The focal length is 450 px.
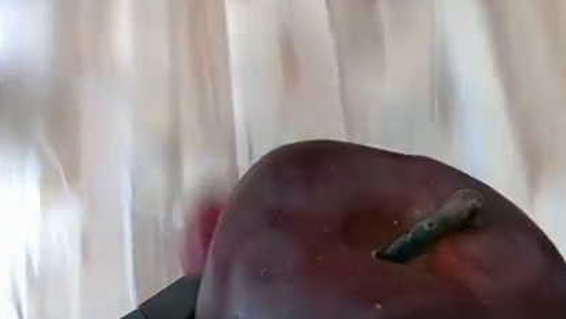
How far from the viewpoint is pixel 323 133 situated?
36.7cm

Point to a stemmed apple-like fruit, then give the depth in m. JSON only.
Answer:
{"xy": [392, 297], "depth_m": 0.059}

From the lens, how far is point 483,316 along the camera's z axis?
59 millimetres

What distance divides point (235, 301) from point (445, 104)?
334 mm

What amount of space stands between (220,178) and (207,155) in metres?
0.023

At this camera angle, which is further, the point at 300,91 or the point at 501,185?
the point at 300,91

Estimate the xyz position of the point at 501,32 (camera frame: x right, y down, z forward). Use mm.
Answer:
(186, -108, 375)

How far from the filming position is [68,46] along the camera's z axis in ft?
1.411

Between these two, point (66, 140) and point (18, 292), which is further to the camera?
point (66, 140)

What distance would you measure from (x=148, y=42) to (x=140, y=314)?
383 millimetres

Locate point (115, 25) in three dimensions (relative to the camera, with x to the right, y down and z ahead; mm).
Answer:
(-152, -121, 431)

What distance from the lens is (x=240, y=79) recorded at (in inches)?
15.53

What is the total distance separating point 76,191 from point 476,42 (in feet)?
1.170

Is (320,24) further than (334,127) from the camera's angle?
Yes

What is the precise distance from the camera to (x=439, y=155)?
1.138ft

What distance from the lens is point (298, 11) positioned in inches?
16.12

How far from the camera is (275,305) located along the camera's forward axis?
6.1cm

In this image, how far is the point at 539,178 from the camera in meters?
0.329
